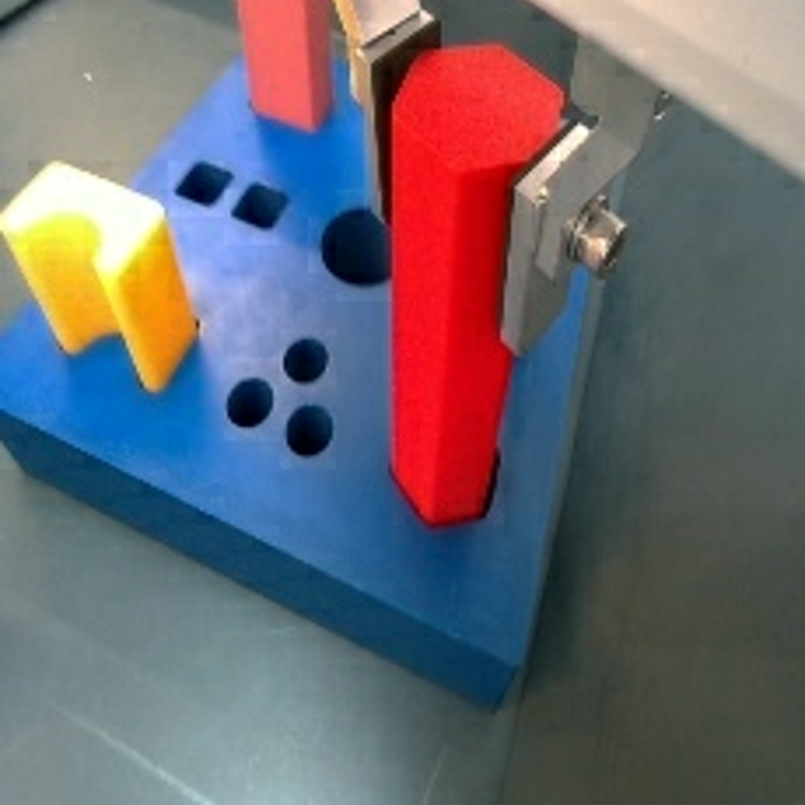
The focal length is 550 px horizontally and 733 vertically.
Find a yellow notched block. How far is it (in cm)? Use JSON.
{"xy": [99, 257], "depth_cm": 18.1}
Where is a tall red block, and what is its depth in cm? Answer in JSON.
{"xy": [467, 120], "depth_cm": 12.3}
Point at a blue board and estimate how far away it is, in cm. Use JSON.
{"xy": [267, 467], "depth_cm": 20.5}
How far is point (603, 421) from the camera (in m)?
0.261
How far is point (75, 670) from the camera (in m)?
0.212
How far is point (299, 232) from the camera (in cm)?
26.7
